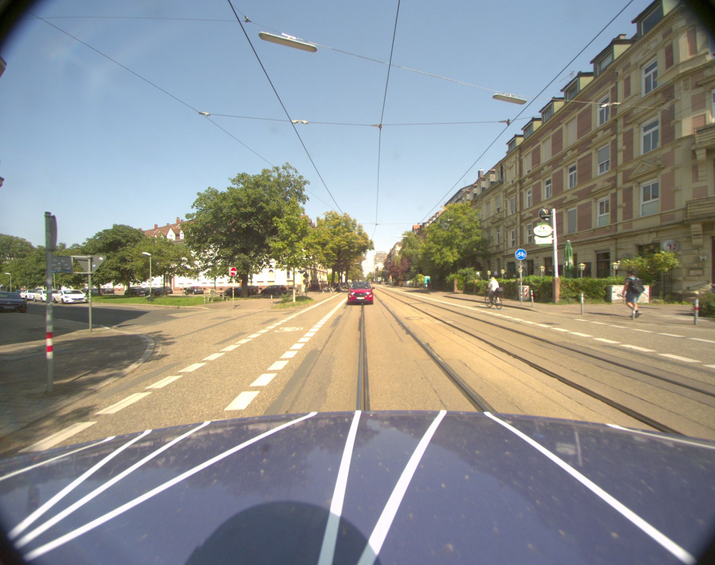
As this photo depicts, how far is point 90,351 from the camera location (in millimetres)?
6886

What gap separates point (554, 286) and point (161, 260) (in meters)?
33.6

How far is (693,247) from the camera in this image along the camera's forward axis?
12806mm

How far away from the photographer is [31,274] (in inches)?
1622

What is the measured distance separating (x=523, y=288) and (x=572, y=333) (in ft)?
31.8

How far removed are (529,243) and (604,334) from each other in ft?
69.7

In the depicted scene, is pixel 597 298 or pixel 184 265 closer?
pixel 597 298

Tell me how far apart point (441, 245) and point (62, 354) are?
31569 millimetres

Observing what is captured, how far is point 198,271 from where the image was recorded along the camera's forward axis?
26.1 metres

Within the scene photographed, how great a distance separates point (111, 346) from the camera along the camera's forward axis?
750 cm

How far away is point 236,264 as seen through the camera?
21887mm

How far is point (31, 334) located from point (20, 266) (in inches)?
2779

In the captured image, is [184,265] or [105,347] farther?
[184,265]

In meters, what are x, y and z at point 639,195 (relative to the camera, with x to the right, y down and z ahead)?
(17.13, -5.47, 15.36)

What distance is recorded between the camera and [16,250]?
61.2 meters

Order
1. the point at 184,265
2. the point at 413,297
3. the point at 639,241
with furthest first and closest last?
the point at 184,265 > the point at 413,297 > the point at 639,241

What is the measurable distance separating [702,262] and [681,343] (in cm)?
1112

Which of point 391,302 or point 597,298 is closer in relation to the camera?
point 597,298

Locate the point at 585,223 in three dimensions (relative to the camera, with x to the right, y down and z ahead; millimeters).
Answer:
(17228, -4705, 19081)

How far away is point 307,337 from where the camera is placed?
25.4 feet

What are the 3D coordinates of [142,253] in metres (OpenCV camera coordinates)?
(-20.99, -3.10, 24.34)

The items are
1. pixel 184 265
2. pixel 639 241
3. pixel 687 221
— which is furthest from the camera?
pixel 184 265

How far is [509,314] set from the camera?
11912mm
